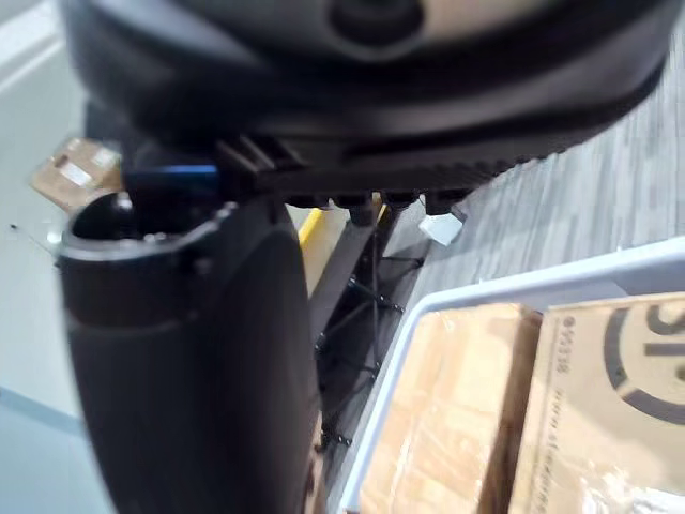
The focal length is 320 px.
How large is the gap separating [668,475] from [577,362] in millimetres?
75

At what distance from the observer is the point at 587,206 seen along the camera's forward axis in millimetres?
1066

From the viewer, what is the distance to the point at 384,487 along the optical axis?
0.309 meters

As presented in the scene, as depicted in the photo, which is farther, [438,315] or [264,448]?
[438,315]

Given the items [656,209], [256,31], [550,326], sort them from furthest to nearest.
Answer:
[656,209] > [550,326] > [256,31]

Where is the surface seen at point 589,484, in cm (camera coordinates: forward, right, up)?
(17.2, 12.7, -11.6)

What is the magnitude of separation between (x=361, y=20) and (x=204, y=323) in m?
0.045

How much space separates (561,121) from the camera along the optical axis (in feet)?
0.172

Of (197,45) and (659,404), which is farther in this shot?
(659,404)

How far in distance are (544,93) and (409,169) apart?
24mm

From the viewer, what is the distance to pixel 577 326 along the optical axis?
223mm

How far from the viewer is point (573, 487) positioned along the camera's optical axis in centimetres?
17.8

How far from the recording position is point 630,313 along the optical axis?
0.641 ft

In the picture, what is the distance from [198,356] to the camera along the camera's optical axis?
4.5cm

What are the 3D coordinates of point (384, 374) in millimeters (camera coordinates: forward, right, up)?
(418, 44, -140)

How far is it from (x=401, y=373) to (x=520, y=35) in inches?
14.41

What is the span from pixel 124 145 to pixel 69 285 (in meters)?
0.027

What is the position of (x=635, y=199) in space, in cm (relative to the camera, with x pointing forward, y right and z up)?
(94.4, 83.1, 19.2)

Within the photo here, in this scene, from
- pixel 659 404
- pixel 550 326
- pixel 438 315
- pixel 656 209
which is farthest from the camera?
pixel 656 209

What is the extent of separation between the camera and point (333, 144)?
56 millimetres

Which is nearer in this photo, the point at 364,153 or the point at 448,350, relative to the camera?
the point at 364,153

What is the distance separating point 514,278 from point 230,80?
32.4cm

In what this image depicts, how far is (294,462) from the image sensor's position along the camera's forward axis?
65 mm
